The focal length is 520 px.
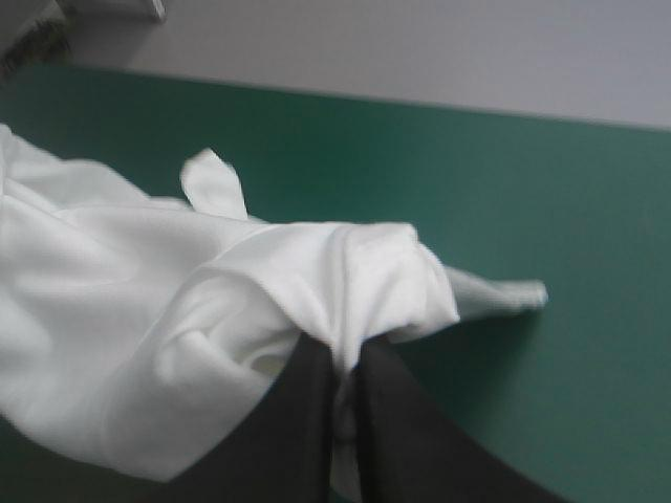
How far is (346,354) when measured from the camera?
0.343 ft

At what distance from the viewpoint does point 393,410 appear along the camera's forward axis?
8.3 cm

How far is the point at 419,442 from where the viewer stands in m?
0.073

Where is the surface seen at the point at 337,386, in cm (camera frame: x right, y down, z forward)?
(0.0, 3.2, 10.5)

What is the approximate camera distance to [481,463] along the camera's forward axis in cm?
6.8

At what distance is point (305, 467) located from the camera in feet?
0.220

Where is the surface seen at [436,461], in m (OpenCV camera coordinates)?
(0.013, 0.031, 0.068)

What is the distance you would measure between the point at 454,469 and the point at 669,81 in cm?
75.1

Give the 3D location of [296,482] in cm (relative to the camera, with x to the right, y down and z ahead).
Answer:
(-0.5, 3.1, 6.3)

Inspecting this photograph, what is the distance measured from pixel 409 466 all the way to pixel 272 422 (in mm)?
23

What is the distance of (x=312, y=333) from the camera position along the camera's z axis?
0.108 metres

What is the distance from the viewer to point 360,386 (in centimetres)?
9.6

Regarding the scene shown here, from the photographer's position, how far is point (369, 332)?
0.363 feet

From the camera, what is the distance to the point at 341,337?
10.7 centimetres
